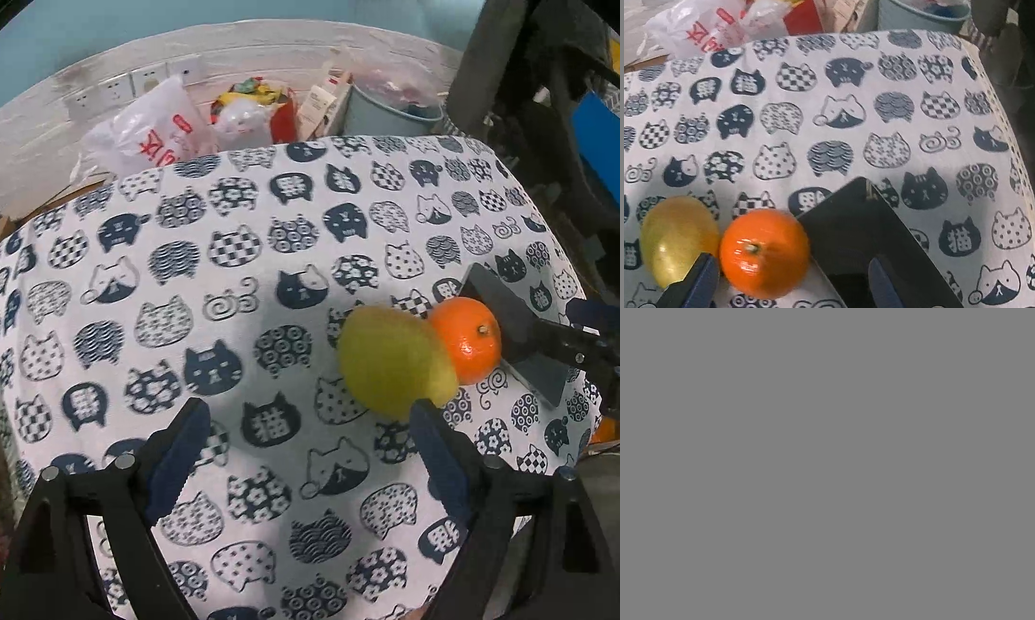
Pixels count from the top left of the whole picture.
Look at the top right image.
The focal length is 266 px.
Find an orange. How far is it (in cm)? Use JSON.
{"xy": [763, 253], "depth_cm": 16.1}
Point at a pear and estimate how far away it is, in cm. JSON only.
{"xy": [676, 240], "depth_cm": 16.0}
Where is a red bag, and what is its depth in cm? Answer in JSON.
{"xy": [799, 11], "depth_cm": 48.5}
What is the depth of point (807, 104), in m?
0.249
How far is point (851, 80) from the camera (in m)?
0.243
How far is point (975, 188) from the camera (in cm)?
18.7
